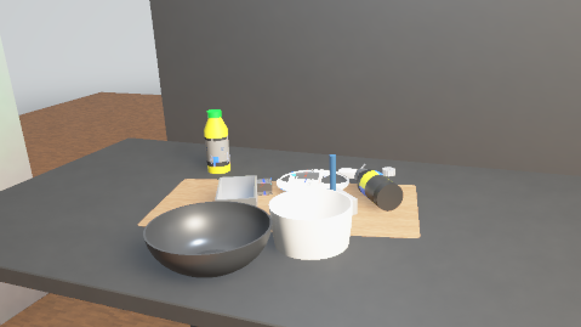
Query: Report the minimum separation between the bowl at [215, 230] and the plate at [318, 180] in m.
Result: 0.191
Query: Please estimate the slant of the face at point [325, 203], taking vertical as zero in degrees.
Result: 4
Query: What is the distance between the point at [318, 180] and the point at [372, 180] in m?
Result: 0.166
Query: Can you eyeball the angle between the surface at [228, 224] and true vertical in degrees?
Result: 36
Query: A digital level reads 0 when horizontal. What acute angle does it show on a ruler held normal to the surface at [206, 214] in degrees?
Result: 22
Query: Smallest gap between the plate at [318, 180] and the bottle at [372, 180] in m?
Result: 0.015
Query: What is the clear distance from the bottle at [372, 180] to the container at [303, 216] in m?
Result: 0.097
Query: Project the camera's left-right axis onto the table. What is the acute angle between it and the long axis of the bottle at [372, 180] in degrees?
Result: 74
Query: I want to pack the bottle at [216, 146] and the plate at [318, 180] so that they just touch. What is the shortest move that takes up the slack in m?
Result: 0.141
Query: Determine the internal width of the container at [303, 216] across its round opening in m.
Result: 0.125
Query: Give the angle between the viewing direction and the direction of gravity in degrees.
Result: 72
